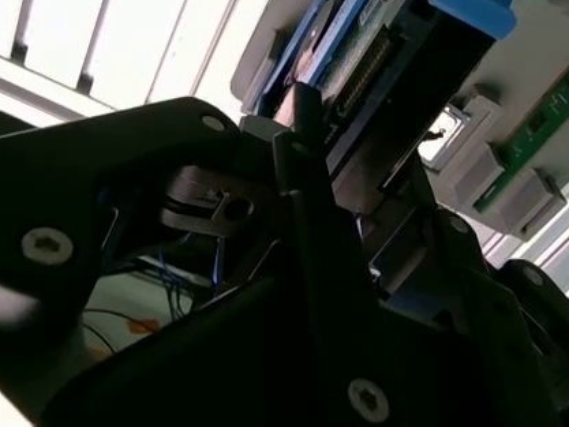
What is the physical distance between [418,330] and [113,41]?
0.269m

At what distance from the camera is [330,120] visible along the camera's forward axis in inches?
5.29

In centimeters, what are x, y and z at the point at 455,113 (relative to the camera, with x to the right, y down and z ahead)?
(9.3, -5.4, 28.8)

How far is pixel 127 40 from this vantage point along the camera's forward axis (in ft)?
0.980

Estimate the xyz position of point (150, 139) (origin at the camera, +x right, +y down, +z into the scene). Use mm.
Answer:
(-24, -13, 98)

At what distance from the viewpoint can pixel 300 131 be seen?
122 millimetres

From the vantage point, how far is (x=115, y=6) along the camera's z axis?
288 millimetres

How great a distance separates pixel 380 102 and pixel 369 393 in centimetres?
7.7

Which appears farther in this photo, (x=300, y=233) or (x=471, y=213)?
(x=471, y=213)

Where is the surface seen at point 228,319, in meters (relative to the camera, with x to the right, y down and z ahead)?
(-0.008, 0.015, 0.077)

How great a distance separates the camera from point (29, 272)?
67mm

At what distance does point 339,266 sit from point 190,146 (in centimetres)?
3.7

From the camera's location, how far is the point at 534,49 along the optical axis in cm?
27.2

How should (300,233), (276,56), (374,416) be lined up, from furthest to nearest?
1. (276,56)
2. (300,233)
3. (374,416)

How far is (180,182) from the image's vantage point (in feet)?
0.344

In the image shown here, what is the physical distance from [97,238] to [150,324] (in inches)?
56.37

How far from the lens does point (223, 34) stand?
11.48 inches

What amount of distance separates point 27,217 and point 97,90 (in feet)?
0.880

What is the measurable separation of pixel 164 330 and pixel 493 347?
0.049m

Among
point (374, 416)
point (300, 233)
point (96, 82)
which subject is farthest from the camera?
point (96, 82)

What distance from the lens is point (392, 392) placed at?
6.9 cm

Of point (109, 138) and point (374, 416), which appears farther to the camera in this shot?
point (109, 138)

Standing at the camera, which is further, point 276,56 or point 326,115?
point 276,56
